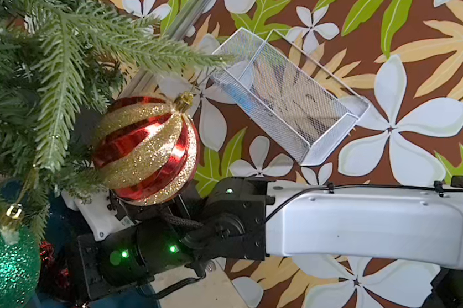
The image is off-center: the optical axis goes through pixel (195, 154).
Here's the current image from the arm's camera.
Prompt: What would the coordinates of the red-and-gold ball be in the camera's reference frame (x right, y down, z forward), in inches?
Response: (-1.2, -0.2, 9.2)

